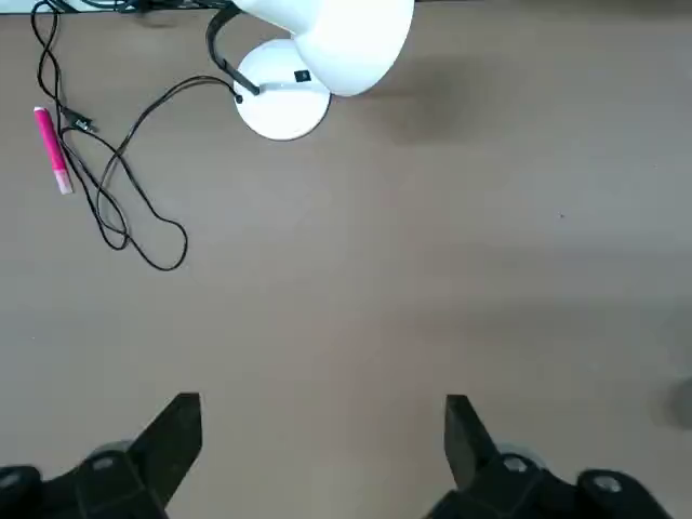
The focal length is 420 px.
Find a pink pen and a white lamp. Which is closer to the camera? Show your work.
Pink pen: at (41, 116), depth ≈ 62.3 cm
White lamp: at (344, 43), depth ≈ 31.4 cm
Depths: 31.4 < 62.3
Closer to the camera: white lamp
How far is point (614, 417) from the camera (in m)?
0.615
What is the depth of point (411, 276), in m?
0.617
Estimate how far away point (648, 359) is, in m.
0.603
